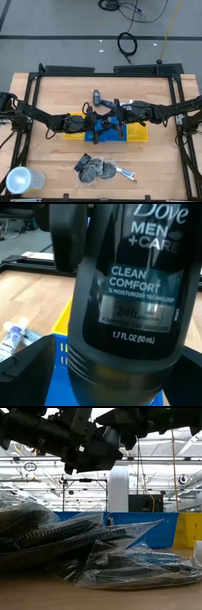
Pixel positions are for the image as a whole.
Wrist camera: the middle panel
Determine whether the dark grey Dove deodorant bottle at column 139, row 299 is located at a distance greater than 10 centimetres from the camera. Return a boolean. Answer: False
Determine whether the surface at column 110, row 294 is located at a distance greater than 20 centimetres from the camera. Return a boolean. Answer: False
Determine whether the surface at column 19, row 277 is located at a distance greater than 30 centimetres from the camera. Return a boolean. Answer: True
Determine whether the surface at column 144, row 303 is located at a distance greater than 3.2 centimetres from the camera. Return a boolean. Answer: True
